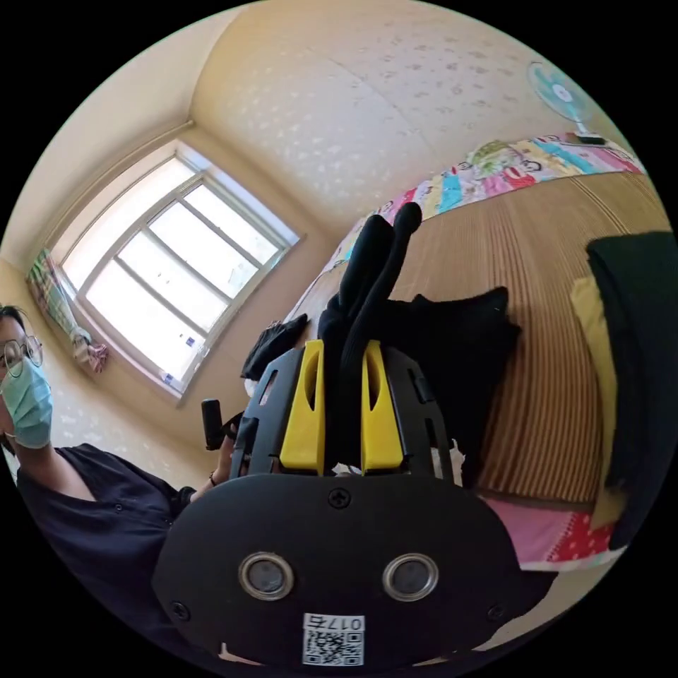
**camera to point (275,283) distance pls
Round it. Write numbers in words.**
Seven feet

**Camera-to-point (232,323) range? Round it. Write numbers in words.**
Six feet

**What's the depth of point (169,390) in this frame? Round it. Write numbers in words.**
Five feet

